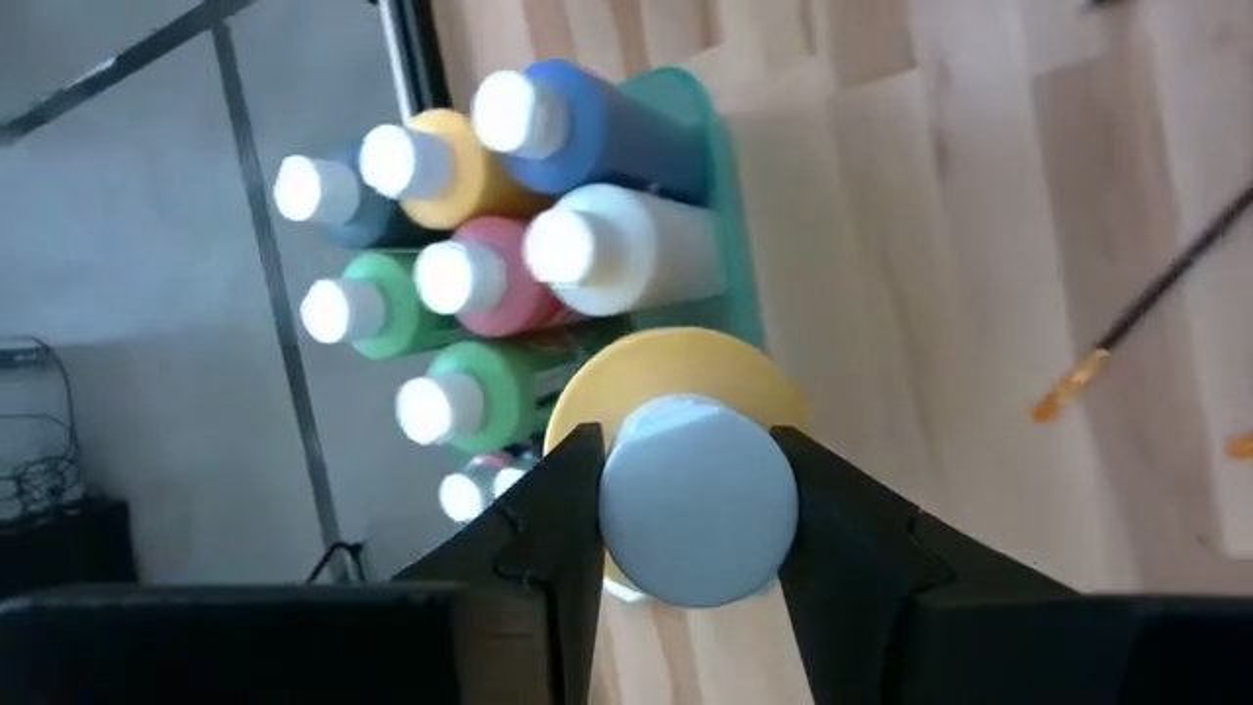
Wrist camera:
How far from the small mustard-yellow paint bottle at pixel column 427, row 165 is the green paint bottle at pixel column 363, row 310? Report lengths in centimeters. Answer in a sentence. The actual distance between the green paint bottle at pixel column 363, row 310 and the small mustard-yellow paint bottle at pixel column 427, row 165 is close to 6.8 cm.
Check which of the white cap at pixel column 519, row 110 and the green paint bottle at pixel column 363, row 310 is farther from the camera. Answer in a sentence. Between the white cap at pixel column 519, row 110 and the green paint bottle at pixel column 363, row 310, the object deeper in the scene is the green paint bottle.
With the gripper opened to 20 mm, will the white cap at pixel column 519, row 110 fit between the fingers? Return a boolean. False
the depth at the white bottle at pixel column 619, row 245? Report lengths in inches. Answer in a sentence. The estimated depth of the white bottle at pixel column 619, row 245 from the camera is 8.9 in.
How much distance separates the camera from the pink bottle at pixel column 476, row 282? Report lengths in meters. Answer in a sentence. The distance between the lens and the pink bottle at pixel column 476, row 282 is 0.234 m.
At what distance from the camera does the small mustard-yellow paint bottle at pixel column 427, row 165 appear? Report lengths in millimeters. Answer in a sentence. Relative to the camera, the small mustard-yellow paint bottle at pixel column 427, row 165 sits at a depth of 242 mm.
